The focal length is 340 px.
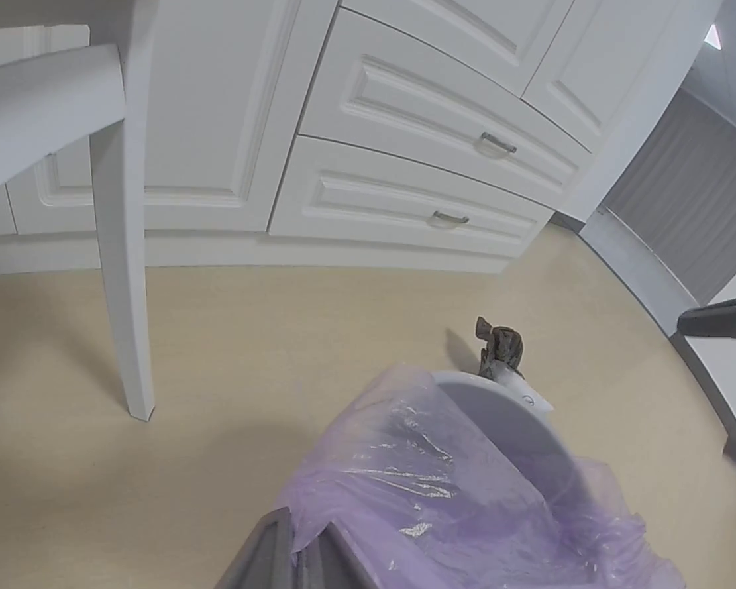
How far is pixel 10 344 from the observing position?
0.30 metres

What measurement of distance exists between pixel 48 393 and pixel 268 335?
13.06 inches

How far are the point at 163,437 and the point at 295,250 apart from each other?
1.359 feet

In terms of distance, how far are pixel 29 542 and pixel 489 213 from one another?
994 mm

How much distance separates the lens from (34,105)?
0.08 meters

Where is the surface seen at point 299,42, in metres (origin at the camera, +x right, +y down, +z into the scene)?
(-0.072, -0.323, 0.384)

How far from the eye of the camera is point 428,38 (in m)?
0.45

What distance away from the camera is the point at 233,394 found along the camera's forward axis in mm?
424

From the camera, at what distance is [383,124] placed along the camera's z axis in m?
0.53

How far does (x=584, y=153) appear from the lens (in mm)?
813

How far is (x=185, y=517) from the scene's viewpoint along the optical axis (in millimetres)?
284

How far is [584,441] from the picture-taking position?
699 mm

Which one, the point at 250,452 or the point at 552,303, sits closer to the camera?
the point at 250,452

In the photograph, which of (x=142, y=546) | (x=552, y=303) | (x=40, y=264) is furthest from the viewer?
(x=552, y=303)

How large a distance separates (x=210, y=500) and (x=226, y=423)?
102mm

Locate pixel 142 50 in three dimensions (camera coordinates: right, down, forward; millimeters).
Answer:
(-105, -129, 131)

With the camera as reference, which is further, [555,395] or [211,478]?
[555,395]

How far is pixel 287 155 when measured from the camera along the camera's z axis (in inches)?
19.56

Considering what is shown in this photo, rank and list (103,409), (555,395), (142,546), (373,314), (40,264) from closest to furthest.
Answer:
(142,546) < (103,409) < (40,264) < (373,314) < (555,395)

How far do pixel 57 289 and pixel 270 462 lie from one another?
426mm

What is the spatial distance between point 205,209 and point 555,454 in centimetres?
53.5

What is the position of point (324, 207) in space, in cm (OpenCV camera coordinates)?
(-7.2, -15.3, 60.0)
